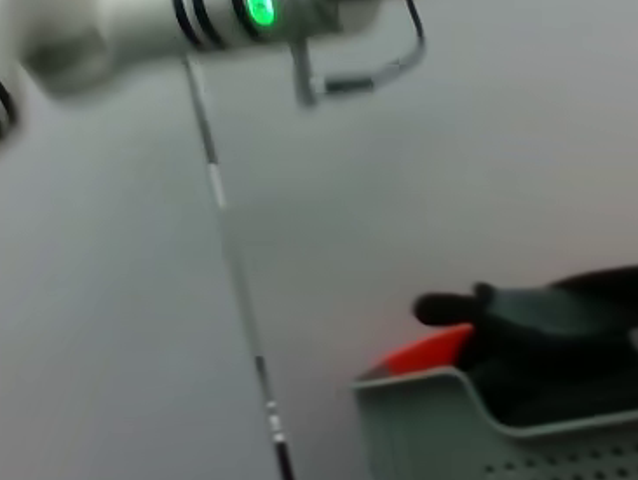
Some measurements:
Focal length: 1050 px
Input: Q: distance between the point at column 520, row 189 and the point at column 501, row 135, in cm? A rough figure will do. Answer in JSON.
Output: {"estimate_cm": 4}
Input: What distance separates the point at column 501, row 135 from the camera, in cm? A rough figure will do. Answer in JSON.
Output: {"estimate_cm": 75}
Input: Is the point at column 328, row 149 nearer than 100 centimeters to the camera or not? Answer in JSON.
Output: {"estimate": true}
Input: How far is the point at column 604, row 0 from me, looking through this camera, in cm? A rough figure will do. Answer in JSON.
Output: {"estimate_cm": 78}
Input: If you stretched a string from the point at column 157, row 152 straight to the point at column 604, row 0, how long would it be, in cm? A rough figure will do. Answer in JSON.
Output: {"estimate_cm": 35}
